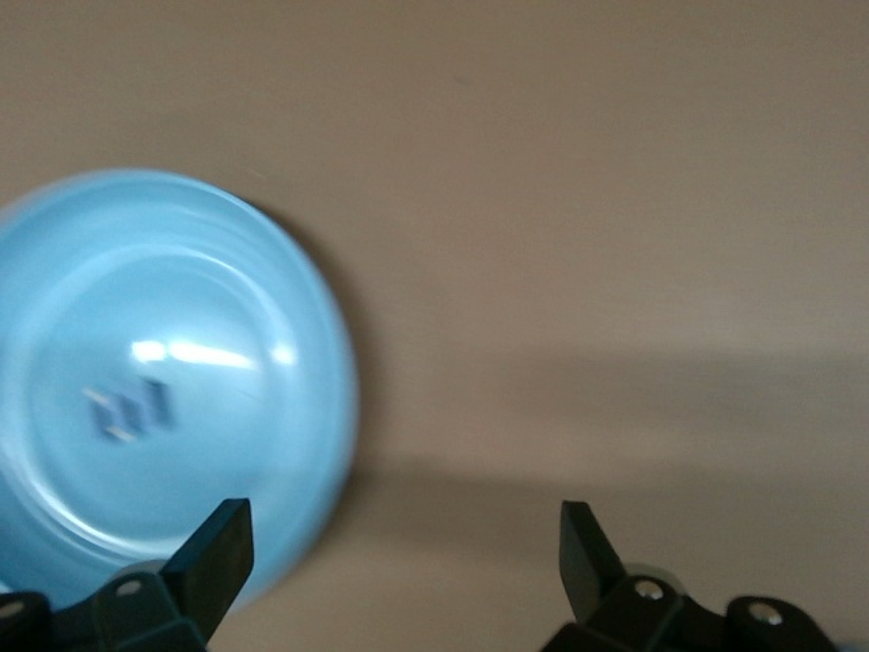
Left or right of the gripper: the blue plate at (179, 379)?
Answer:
Left
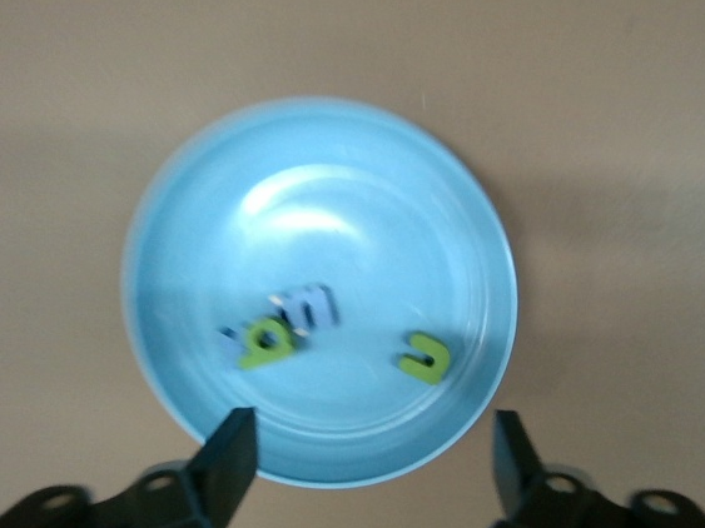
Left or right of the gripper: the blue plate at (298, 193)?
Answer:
Left
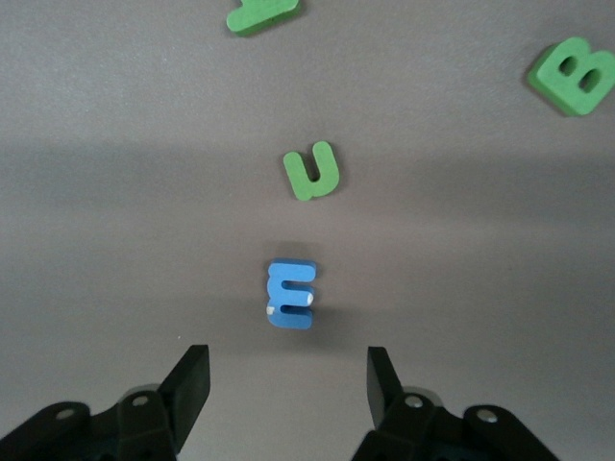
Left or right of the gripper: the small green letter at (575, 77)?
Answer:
Right
